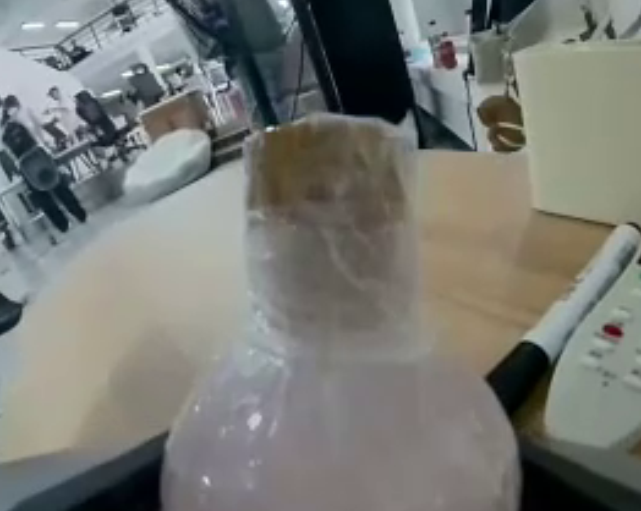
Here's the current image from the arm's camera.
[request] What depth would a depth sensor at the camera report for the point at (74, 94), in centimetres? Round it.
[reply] 420
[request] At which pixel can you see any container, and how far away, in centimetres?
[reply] (331, 451), 7 cm
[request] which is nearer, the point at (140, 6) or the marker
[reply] marker
